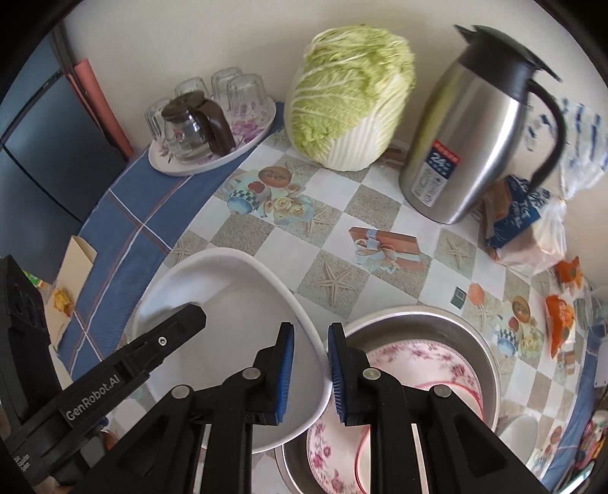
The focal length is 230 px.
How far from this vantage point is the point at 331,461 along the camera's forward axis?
161mm

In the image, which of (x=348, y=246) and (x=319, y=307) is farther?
(x=348, y=246)

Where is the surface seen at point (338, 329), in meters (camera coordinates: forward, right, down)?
(0.106, 0.014, 0.029)

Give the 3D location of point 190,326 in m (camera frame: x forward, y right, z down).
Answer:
(0.128, -0.073, 0.036)

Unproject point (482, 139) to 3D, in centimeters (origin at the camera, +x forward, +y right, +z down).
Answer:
(16.4, 18.0, -13.3)

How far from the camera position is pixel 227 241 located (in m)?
0.29

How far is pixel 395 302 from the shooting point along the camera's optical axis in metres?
0.26

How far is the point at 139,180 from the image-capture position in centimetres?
34.6

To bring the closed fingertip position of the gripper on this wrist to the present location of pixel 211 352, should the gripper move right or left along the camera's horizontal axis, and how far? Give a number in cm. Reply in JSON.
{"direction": "left", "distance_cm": 7.4}

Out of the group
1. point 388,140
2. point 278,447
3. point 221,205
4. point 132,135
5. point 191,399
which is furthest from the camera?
point 132,135

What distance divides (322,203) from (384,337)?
19.3 cm

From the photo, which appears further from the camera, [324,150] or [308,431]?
[324,150]

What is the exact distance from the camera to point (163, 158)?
363 millimetres

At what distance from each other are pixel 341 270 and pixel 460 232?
0.634 ft

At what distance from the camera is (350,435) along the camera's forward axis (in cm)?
18.0

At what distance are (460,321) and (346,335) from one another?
4.64 inches

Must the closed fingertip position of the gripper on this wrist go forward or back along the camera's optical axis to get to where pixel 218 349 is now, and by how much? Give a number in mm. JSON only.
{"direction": "forward", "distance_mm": 29}

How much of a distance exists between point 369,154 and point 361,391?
0.27 metres

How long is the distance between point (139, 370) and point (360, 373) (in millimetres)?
96

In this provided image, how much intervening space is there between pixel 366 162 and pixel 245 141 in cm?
21.9

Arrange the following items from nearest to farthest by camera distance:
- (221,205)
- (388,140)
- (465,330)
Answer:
(465,330), (388,140), (221,205)

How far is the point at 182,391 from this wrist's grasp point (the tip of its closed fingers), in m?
0.08

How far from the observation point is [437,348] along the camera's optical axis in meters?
0.18

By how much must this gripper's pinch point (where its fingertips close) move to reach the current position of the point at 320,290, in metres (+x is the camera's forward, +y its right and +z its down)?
(0.134, 0.012, -0.011)

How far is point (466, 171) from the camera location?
201mm

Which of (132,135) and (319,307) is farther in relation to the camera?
(132,135)

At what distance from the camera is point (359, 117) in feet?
0.68
